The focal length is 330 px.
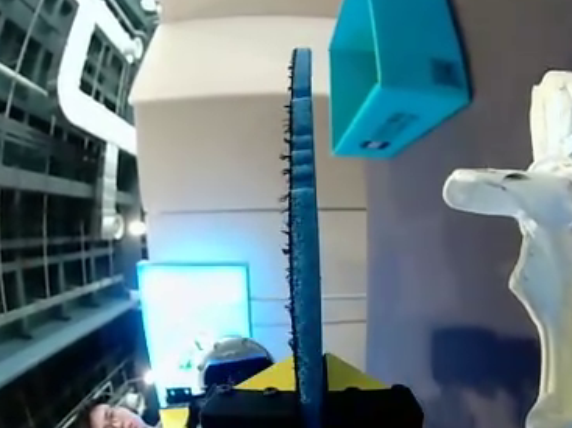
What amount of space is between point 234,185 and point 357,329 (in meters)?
1.197

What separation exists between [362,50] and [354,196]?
129.0cm

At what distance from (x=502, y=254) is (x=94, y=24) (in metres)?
6.527

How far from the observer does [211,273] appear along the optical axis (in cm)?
172.8

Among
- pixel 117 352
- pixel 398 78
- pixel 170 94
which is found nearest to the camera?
pixel 398 78

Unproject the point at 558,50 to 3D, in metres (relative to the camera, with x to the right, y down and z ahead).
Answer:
(0.264, -0.171, 0.211)

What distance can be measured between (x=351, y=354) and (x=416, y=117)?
1.848 meters

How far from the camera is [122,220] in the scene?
22.791 ft

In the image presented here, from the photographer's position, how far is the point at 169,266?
1.710 metres

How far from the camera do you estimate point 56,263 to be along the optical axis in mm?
5482

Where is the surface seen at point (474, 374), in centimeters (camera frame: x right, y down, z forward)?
(26.3, 22.4, 36.7)

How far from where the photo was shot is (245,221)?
2.020 meters

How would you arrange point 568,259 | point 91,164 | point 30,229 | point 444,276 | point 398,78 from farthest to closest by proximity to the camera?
point 91,164 > point 30,229 > point 444,276 > point 398,78 > point 568,259

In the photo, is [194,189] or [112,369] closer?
[194,189]

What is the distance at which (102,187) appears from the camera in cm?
639.4

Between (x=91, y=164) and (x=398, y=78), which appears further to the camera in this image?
(x=91, y=164)

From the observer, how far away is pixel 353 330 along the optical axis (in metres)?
2.005

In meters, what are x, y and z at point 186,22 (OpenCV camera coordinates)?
(-0.696, -1.303, 1.890)

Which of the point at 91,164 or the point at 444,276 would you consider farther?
the point at 91,164

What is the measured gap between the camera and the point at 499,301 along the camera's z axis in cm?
33.4

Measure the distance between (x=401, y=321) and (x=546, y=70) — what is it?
584mm

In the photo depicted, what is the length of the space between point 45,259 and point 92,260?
1.489 metres

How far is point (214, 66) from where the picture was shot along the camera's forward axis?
1.729 meters
